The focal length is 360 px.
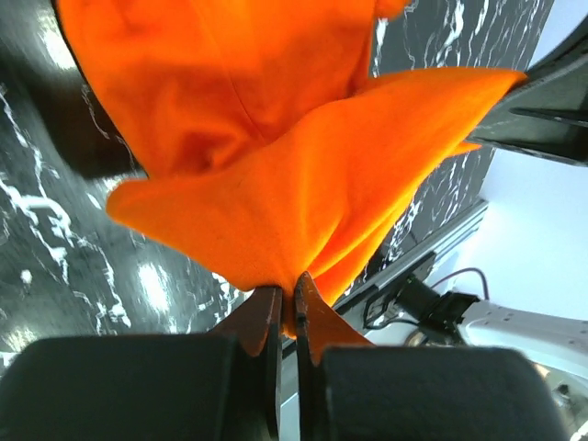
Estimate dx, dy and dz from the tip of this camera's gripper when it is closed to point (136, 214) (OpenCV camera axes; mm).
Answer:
(-78, -24, 31)

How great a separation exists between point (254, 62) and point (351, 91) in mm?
88

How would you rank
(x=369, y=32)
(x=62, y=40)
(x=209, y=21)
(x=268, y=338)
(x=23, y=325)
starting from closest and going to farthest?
(x=268, y=338) → (x=62, y=40) → (x=209, y=21) → (x=23, y=325) → (x=369, y=32)

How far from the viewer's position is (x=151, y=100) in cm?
20.0

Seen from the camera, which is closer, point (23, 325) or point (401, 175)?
point (401, 175)

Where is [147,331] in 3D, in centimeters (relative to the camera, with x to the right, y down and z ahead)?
(-12.5, 9.1, 30.1)

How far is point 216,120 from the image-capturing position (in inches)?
8.82

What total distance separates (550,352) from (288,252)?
1.471 ft

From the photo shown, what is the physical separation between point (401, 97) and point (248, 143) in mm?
99

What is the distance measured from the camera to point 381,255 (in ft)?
1.80

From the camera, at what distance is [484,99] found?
202mm

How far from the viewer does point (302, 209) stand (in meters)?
0.15

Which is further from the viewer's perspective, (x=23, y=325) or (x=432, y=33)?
(x=432, y=33)

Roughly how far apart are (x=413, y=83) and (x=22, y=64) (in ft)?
0.64

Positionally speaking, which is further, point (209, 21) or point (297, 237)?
point (209, 21)

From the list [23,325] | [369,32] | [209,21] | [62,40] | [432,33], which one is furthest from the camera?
[432,33]

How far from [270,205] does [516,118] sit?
0.590 feet

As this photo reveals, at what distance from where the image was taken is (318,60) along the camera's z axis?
0.26 meters

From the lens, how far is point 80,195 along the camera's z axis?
20.9cm

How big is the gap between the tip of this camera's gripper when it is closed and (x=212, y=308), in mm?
218

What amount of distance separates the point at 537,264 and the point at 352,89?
2.295 ft

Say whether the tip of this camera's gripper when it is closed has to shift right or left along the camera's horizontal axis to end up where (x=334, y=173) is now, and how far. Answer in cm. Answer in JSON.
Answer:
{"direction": "right", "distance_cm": 2.1}

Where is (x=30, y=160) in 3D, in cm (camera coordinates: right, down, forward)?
(-13.7, -3.3, 18.4)

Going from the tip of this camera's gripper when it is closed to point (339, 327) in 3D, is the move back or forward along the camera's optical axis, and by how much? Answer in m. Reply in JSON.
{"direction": "back", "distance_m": 0.066}

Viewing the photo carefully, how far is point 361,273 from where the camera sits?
52.9cm

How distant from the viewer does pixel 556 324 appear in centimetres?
44.3

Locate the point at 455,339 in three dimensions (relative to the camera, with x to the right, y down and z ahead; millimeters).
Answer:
(247, 179, 550)
